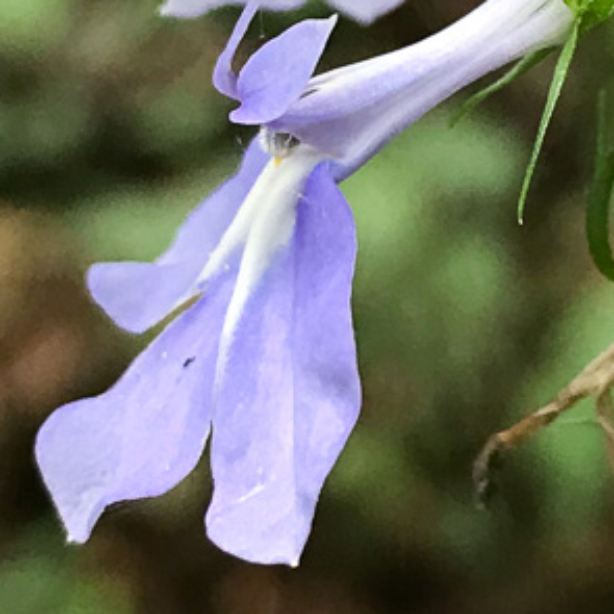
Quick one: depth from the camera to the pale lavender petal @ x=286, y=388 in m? Approximately 0.075 meters.
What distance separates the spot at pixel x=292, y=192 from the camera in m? It's about 0.082 meters away.
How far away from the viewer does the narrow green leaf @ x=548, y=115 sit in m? That's 0.077 meters.
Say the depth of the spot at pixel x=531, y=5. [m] Estimated at 0.084 meters.
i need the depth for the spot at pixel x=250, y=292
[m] It's 0.080 meters away.
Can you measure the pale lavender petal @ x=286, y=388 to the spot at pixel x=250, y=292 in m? approx 0.006 meters
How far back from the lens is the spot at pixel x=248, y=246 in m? That's 0.082 meters.
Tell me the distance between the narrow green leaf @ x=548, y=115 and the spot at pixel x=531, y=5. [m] I get 0.008 meters.
